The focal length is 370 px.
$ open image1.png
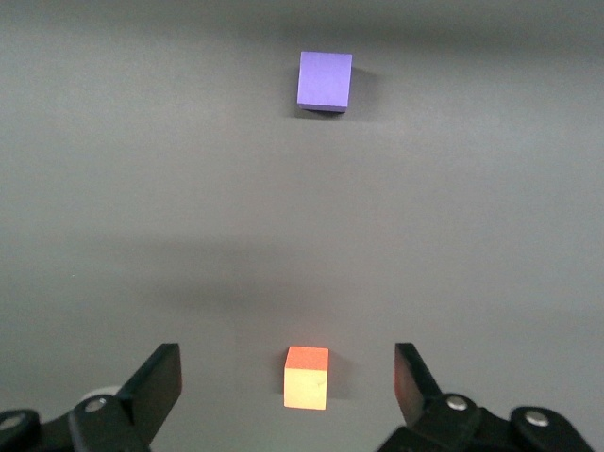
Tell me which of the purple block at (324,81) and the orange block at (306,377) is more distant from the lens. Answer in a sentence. The orange block sits farther back.
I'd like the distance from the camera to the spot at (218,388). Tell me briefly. Maybe 23.4 in.
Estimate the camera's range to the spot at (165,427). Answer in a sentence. It's 24.3 in away.
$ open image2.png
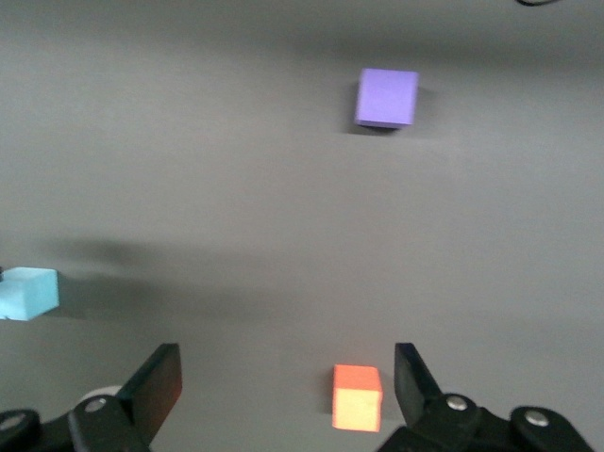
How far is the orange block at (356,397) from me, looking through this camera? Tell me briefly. 19.7 in, roughly.
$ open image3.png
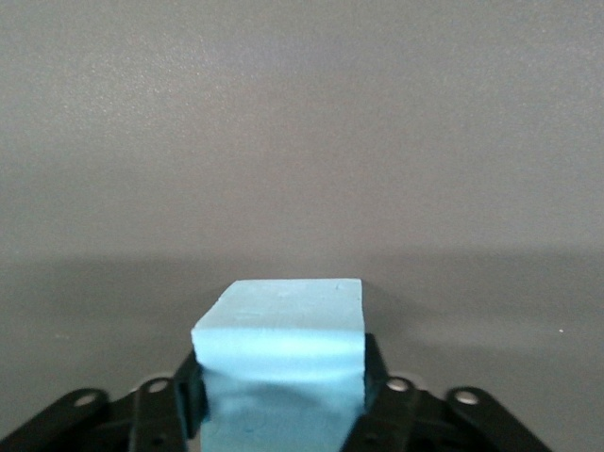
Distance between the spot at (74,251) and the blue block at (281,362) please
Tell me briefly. About 5.2 in, straight-line.
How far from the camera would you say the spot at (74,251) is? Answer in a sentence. I'd say 7.3 in.
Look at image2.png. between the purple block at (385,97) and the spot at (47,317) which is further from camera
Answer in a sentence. The farther one is the spot at (47,317).
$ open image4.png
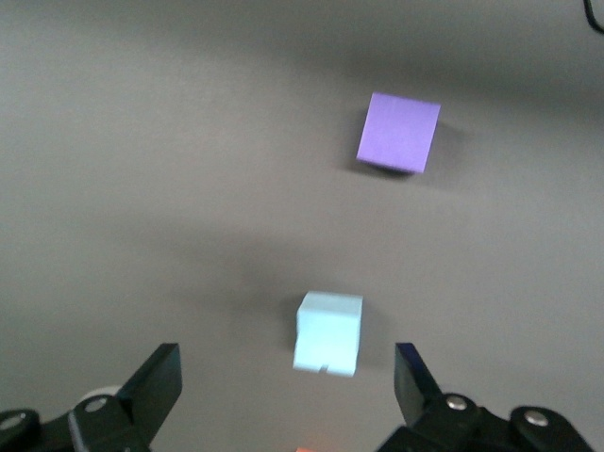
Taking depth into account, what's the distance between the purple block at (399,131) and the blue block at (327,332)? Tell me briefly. Just about 7.9 in.
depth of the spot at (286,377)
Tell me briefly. 17.2 in from the camera.
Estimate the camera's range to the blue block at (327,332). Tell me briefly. 13.9 in or so.
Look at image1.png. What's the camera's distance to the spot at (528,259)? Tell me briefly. Approximately 20.3 in.
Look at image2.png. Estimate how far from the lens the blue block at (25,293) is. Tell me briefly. 20.2 in from the camera.
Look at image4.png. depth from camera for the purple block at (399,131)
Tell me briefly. Around 13.1 in.
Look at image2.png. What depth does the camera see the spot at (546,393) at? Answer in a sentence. I'd estimate 21.2 in.
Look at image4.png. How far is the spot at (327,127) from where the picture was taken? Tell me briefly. Somewhere near 15.7 in.
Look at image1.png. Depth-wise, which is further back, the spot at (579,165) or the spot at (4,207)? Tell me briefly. The spot at (4,207), I'd say.
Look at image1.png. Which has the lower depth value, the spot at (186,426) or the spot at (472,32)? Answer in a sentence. I'd say the spot at (472,32).
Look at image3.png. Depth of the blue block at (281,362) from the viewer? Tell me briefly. Roughly 4.9 in.
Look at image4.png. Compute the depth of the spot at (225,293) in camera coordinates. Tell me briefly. Estimated at 17.3 in.
